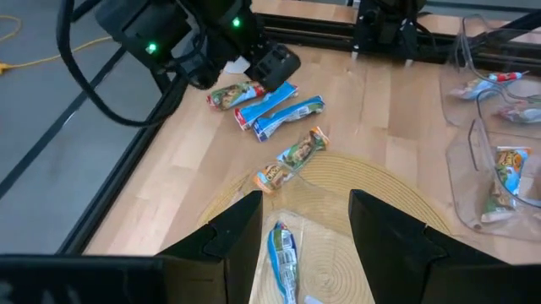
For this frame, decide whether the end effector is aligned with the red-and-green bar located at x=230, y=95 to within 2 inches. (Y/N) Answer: N.
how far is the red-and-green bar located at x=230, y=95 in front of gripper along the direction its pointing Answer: 0.404 meters.
